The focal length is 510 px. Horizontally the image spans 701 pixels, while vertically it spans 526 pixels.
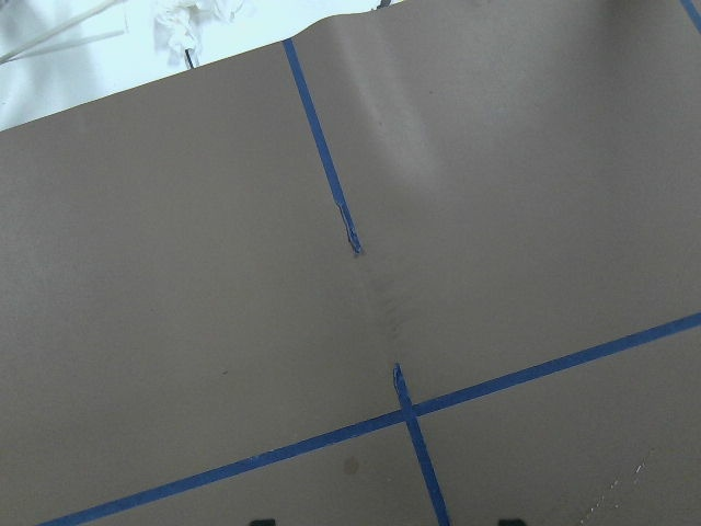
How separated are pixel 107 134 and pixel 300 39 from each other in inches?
8.86

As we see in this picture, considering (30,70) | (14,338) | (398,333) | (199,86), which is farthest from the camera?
(30,70)

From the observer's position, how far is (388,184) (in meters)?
0.487

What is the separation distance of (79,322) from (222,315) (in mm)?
138

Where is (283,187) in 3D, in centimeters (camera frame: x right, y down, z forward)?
(-6.6, -7.6, 49.6)

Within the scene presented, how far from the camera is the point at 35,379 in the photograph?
466 mm

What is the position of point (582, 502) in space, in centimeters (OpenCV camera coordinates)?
(18.1, 18.5, 39.9)

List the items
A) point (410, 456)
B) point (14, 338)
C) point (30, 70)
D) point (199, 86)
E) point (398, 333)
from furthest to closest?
point (30, 70)
point (199, 86)
point (14, 338)
point (398, 333)
point (410, 456)

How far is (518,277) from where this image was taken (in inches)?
17.77

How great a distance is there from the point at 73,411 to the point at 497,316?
386 millimetres

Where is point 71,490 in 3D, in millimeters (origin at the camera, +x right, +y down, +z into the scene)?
(-240, 193, 436)

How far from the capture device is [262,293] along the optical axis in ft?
1.538

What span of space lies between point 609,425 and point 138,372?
15.94 inches

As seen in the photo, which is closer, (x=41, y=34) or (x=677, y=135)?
(x=677, y=135)

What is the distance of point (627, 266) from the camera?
445 millimetres

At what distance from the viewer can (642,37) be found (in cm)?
50.4

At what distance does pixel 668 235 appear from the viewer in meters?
0.449

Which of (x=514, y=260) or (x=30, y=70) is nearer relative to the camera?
(x=514, y=260)

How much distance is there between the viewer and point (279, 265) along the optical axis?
475 mm

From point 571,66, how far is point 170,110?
1.342 ft

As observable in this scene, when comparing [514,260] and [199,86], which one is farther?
[199,86]

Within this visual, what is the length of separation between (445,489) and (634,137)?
36.2 centimetres

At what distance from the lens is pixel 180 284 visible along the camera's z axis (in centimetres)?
47.8
